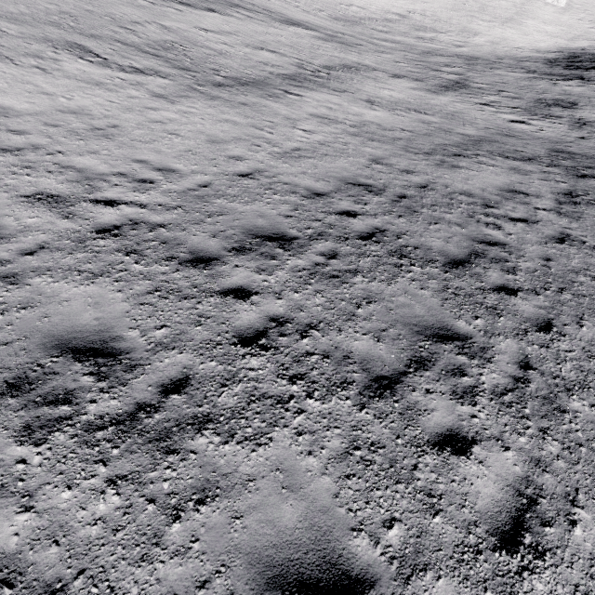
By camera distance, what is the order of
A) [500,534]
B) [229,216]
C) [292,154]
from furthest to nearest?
1. [292,154]
2. [229,216]
3. [500,534]

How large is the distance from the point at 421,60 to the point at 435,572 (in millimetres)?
36049

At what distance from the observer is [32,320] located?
457cm

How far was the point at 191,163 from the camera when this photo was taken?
341 inches

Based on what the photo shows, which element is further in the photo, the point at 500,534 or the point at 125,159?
the point at 125,159

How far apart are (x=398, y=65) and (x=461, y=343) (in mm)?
27402

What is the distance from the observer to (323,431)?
4.00 m

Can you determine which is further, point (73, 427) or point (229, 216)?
point (229, 216)

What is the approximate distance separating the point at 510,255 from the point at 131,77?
587 inches

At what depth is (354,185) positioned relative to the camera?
30.3 feet

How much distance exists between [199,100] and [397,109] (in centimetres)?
1018

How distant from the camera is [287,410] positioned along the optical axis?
163 inches

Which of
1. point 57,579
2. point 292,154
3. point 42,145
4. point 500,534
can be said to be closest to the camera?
point 57,579

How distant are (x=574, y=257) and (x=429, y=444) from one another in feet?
24.5

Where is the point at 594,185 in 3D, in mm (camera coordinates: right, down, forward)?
(11669, -4401, 11688)

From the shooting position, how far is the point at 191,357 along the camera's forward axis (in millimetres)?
4492

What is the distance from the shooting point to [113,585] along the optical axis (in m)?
2.78

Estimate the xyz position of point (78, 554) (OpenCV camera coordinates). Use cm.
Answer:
(-213, 250, 289)

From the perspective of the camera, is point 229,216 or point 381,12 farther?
point 381,12

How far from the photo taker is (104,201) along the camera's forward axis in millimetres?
6879

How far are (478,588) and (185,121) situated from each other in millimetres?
13094

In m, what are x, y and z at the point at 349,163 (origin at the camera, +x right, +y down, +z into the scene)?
(1.79, -4.67, 10.34)

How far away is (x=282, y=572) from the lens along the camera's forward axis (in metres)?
3.00
